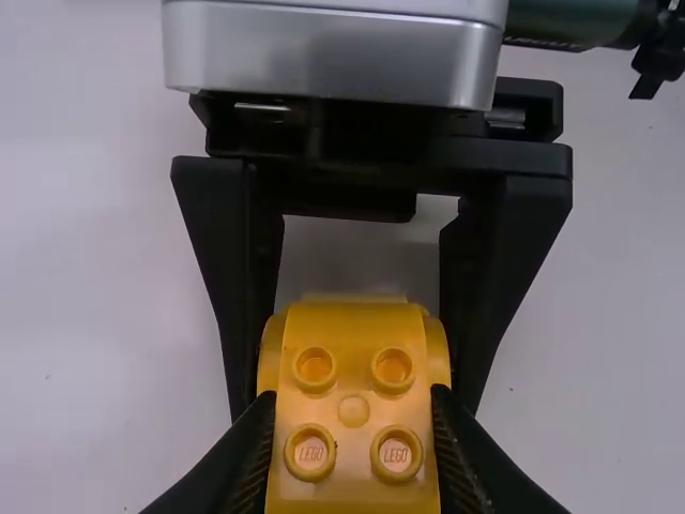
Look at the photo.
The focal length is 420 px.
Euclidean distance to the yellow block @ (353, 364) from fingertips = 1.5 centimetres
